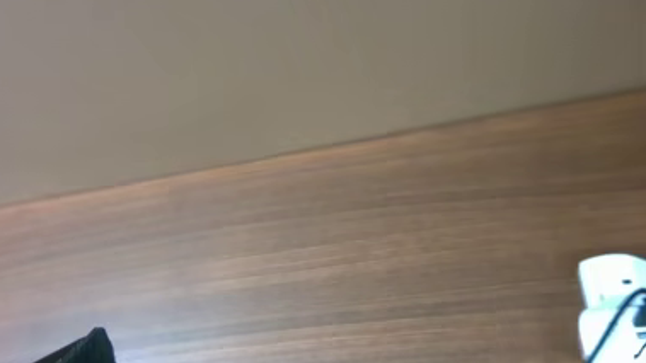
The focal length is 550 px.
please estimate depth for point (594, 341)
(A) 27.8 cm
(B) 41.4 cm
(B)
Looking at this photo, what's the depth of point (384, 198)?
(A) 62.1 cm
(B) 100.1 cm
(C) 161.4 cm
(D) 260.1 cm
(A)
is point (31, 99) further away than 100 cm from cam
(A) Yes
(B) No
(B)
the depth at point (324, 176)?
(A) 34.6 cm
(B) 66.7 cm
(B)
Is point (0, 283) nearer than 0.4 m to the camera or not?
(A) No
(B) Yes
(A)
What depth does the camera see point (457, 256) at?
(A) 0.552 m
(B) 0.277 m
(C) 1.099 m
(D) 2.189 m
(A)
